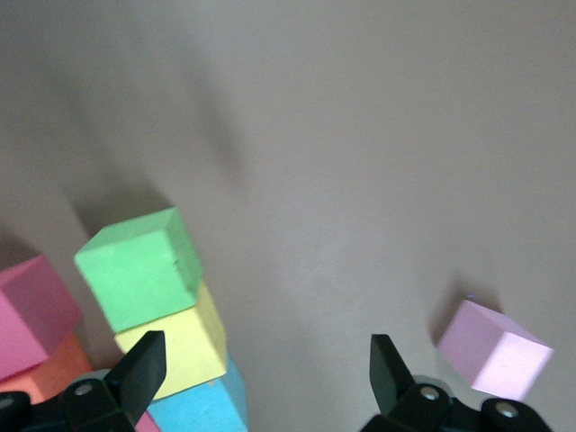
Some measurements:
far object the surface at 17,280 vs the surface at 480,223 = surface at 480,223
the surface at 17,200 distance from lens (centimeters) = 25.8
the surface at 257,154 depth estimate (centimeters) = 28.2
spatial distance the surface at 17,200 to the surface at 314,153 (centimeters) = 22.9
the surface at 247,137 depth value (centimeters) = 27.7
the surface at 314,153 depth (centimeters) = 29.0
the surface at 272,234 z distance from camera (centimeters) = 30.2
